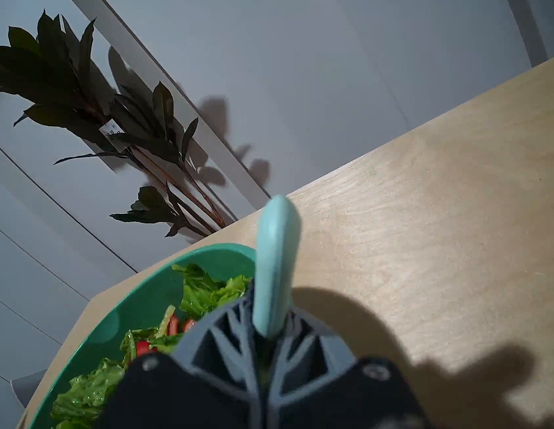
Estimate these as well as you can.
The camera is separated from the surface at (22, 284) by 1.99 m.
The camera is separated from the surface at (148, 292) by 0.26 m.
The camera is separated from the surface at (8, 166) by 1.82 m.
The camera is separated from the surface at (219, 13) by 1.24 m.
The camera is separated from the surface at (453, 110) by 0.30 m.
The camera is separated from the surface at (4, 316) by 1.81 m.
